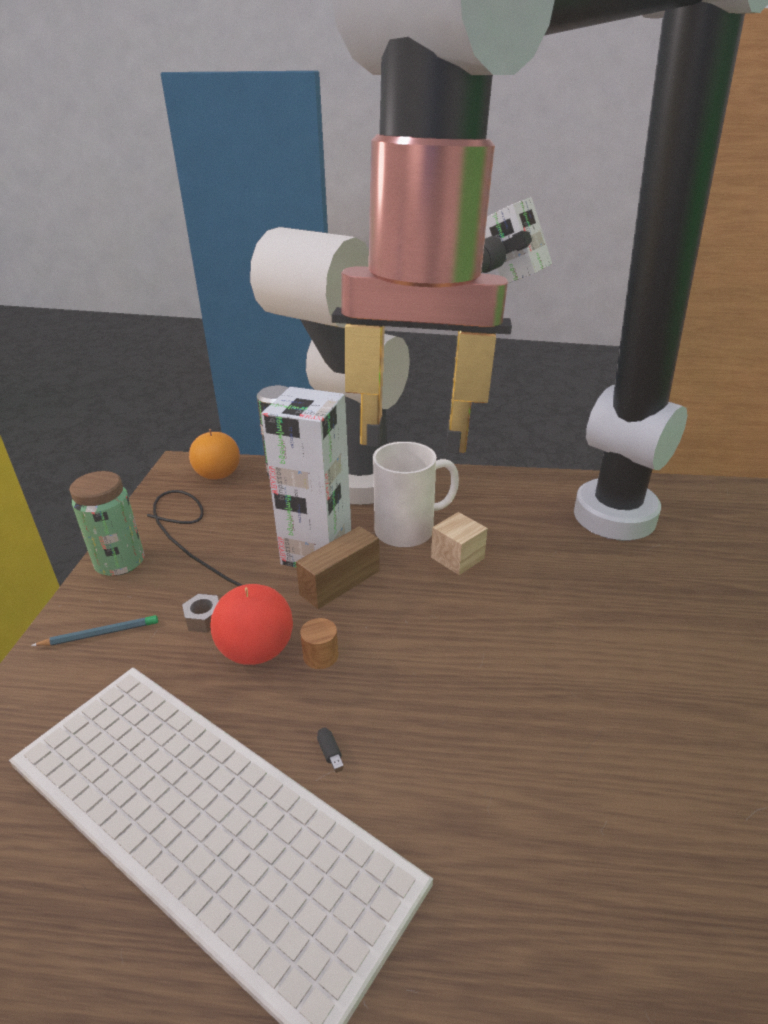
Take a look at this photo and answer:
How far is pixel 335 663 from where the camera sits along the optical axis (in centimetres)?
67.1

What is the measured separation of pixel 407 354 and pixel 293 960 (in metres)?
0.668

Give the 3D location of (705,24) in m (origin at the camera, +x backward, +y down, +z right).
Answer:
(-0.513, -0.388, 0.256)

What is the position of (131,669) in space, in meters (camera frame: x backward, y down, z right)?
(-0.649, 0.159, -0.254)

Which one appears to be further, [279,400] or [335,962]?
[279,400]

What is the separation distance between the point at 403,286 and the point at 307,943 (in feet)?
1.467

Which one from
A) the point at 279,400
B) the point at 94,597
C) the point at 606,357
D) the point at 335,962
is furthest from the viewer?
the point at 606,357

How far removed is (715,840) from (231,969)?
1.245 ft

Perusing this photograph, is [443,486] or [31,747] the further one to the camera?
[443,486]

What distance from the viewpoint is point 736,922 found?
0.466 metres

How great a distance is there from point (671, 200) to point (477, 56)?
36.5 centimetres

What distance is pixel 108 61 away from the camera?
3675mm

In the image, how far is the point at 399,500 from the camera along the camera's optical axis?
791 millimetres

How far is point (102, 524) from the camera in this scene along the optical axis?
0.740m

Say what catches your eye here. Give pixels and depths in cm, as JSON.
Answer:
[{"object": "plug", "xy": [330, 748], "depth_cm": 57.3}, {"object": "nut", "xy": [197, 608], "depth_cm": 72.8}]

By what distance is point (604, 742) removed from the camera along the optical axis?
590mm

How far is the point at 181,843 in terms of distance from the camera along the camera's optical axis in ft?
1.640

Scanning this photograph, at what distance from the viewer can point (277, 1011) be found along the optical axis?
1.355ft
